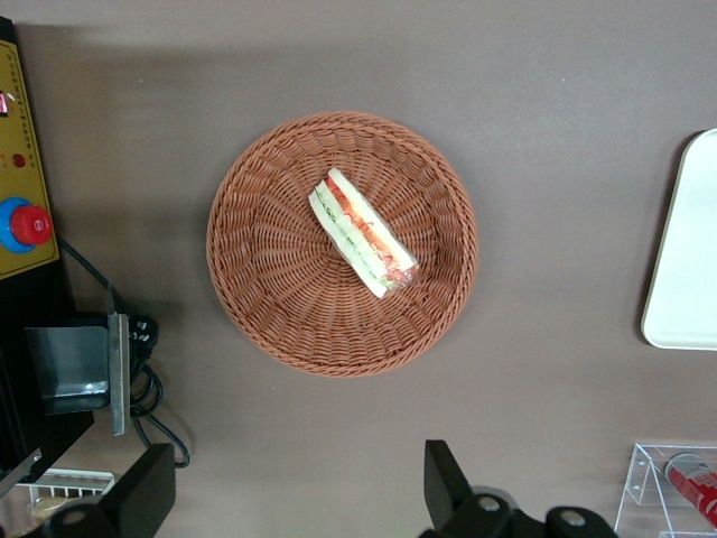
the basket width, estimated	0.292 m
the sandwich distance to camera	0.423 m
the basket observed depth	0.520 m
